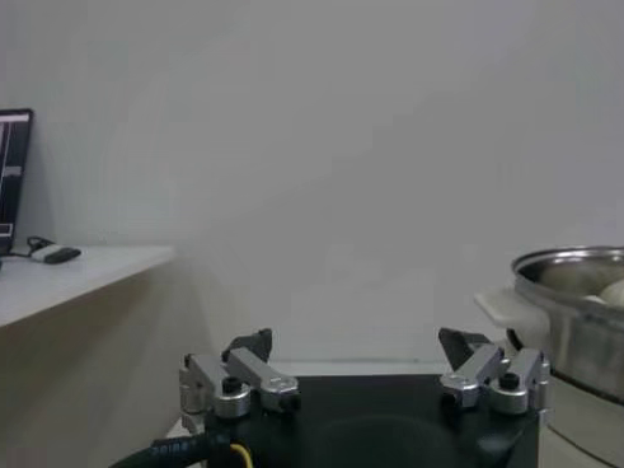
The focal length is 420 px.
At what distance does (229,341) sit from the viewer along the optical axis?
0.74 metres

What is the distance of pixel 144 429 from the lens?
0.79m

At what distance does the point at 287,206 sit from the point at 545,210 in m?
0.41

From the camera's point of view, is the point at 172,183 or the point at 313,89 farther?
the point at 172,183

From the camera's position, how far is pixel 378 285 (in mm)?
688

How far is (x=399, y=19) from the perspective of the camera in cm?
61.0

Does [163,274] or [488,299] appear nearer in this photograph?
[488,299]

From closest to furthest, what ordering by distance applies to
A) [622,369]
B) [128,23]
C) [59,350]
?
[622,369] → [128,23] → [59,350]

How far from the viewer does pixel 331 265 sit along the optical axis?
0.69 m

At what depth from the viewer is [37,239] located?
2.218 ft

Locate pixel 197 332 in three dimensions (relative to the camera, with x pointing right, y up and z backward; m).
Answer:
(-0.200, -0.173, -0.742)

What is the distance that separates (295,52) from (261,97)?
8.5 cm

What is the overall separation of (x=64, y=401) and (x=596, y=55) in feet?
3.49

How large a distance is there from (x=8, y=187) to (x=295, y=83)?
19.04 inches

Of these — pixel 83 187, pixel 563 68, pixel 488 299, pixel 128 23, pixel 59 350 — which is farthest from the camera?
pixel 59 350

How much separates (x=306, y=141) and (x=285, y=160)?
46mm

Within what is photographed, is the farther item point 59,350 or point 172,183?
point 59,350

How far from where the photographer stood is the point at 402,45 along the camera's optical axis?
0.62 metres

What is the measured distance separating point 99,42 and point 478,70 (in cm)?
58.7

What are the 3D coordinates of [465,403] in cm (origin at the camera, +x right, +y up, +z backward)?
(6.1, -6.8, -16.2)

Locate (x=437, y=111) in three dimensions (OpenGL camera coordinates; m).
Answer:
(0.191, 0.186, -0.625)

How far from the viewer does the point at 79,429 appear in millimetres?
797

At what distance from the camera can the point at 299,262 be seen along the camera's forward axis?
0.70 m
